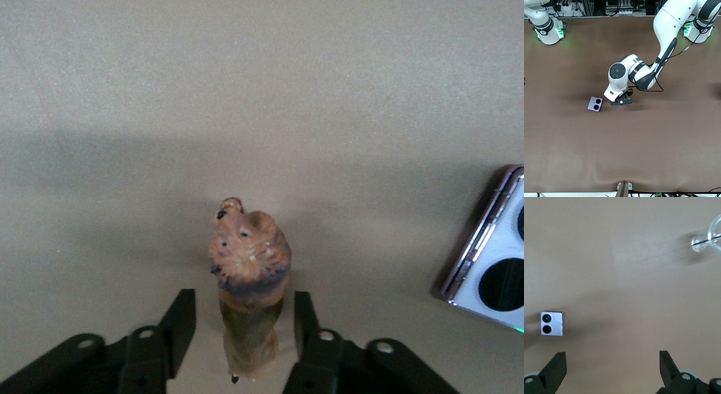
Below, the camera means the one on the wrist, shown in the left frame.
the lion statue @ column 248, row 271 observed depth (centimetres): 11.1
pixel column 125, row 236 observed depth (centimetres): 18.6
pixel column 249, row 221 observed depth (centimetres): 11.9
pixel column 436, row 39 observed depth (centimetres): 16.1
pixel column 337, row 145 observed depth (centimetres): 17.3
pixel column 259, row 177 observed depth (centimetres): 17.7
